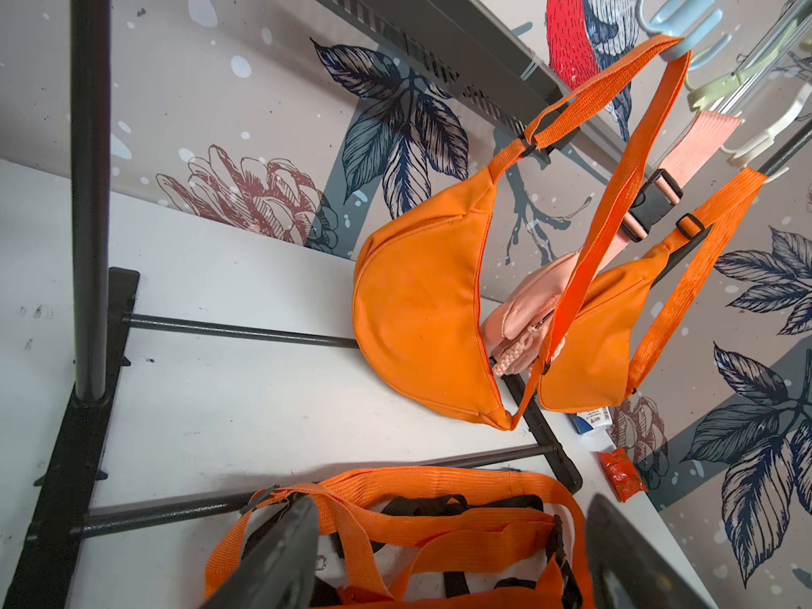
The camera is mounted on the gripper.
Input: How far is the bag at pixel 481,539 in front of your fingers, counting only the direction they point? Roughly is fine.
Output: ~18 cm
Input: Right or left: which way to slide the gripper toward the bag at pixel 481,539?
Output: right
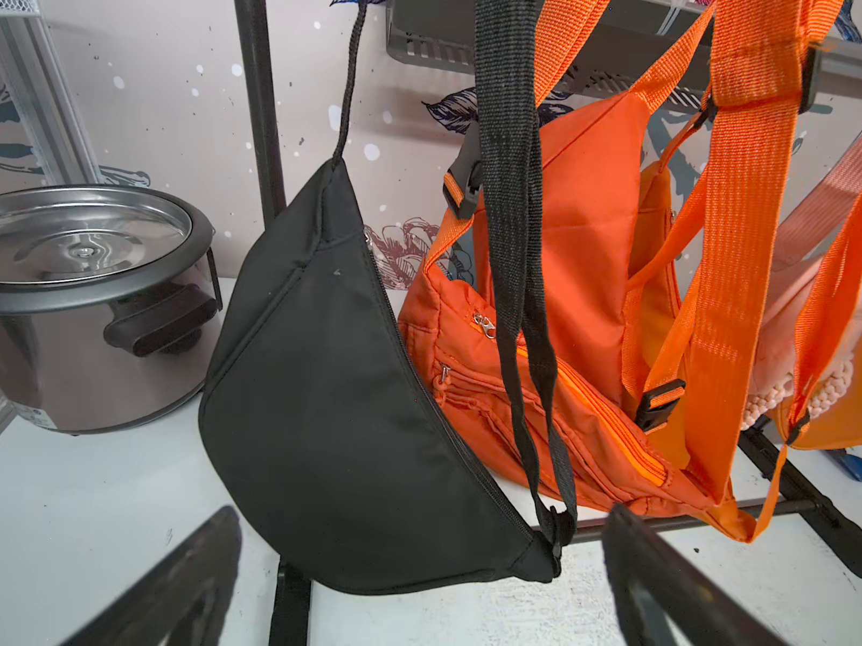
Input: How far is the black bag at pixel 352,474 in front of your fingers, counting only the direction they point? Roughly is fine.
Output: ~11 cm
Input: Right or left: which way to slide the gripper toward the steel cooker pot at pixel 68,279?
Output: left
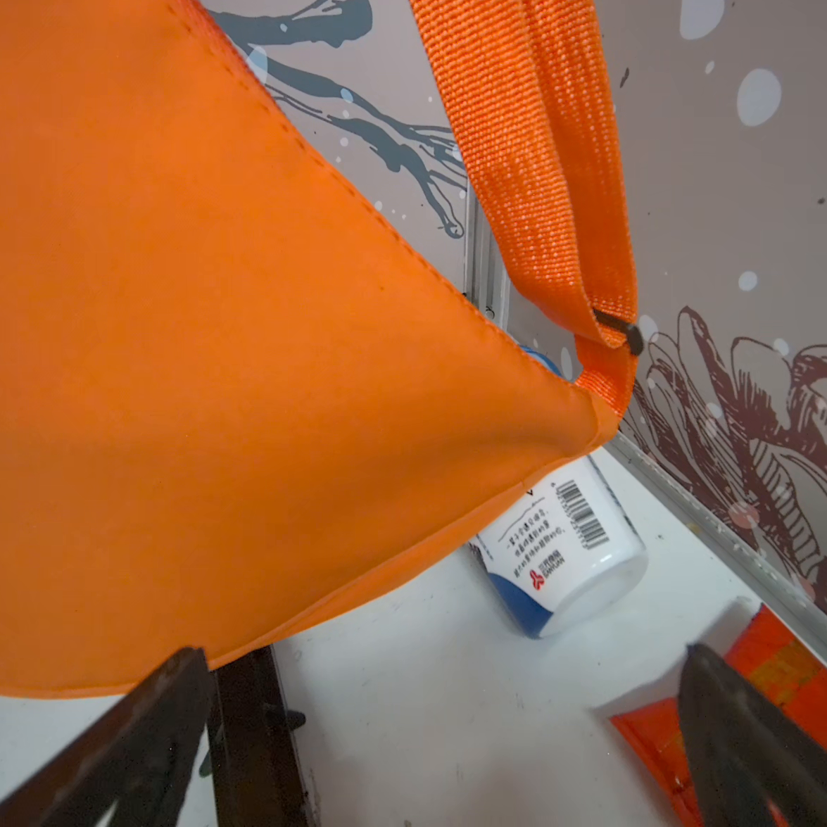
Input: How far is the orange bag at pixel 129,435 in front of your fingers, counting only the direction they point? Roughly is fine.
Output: ~3 cm
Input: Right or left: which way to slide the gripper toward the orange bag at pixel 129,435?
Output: left
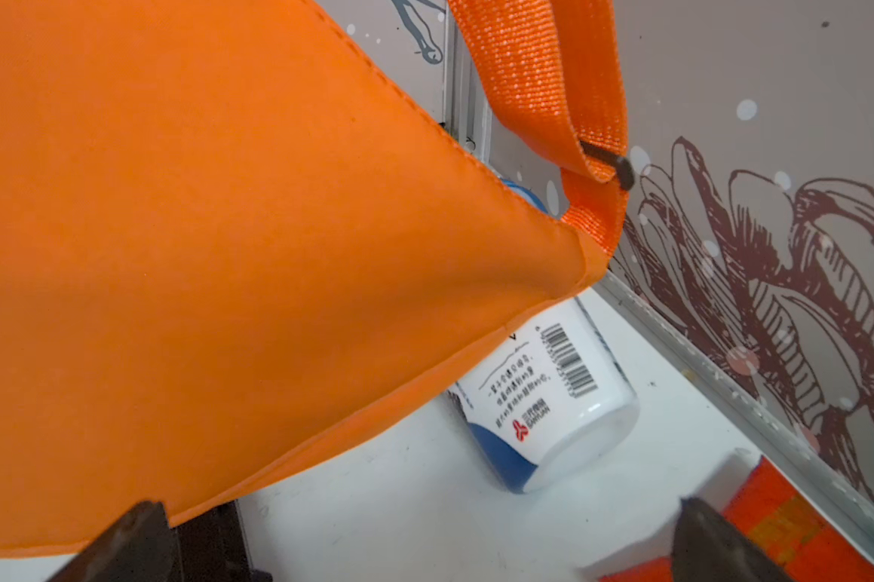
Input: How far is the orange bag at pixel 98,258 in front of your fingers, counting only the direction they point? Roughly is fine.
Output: ~3 cm
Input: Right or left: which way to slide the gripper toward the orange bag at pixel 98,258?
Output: left
